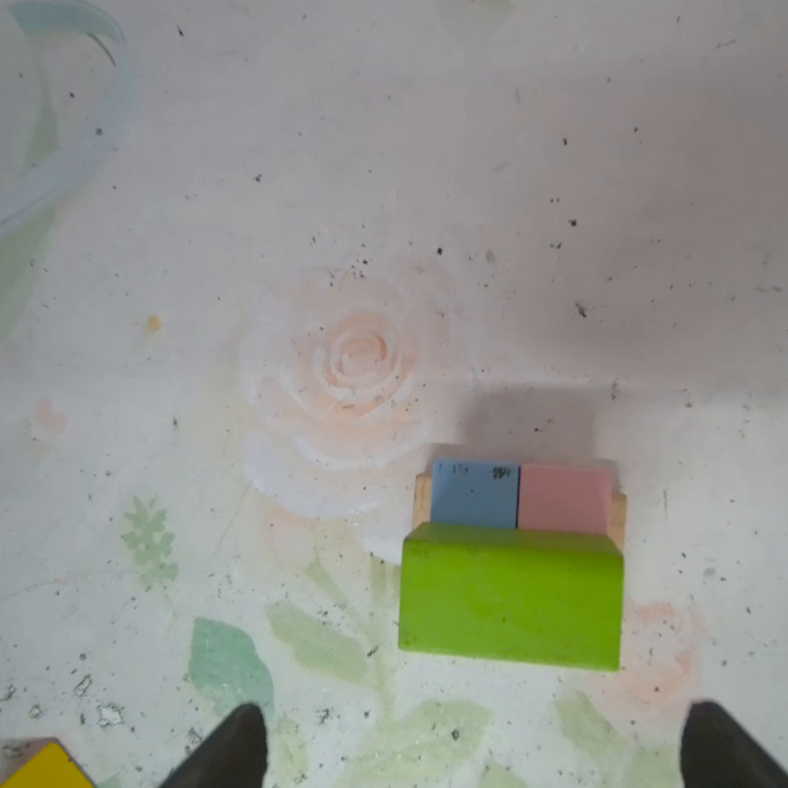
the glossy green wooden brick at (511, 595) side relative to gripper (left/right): right
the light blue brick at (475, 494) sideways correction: right: 0.2 cm
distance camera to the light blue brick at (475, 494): 17.7 cm
